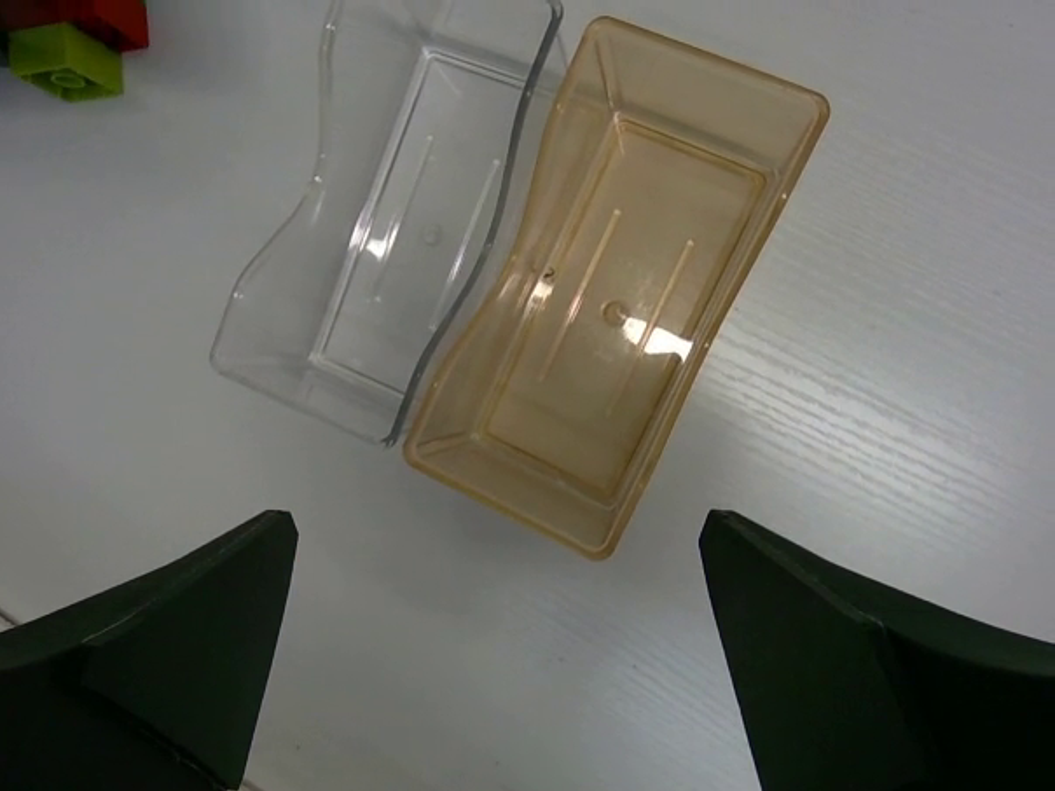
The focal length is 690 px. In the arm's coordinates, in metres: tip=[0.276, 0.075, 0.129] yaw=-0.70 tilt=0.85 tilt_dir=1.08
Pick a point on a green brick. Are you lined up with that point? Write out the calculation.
Green brick: pixel (60, 60)
Going straight down, the gripper lands at: (579, 470)
Offset right in the picture ≈ -0.219 m
Offset up in the picture ≈ 0.179 m
Picture right, in the arm's axes = (cos(yaw), sin(yaw)) = (cos(-0.70), sin(-0.70)) = (0.765, -0.644)
Picture up, in the arm's axes = (-sin(yaw), cos(yaw)) = (0.644, 0.765)
Move = offset right * picture right + offset up * picture up = -0.219 * (0.765, -0.644) + 0.179 * (0.644, 0.765) = (-0.052, 0.278) m
Target = tip + move = (0.276, 0.075) + (-0.052, 0.278) = (0.224, 0.353) m
Distance to move = sqrt((-0.052)^2 + 0.278^2) = 0.283 m
Lined up (within 0.02 m)? 0.283 >= 0.02, so no
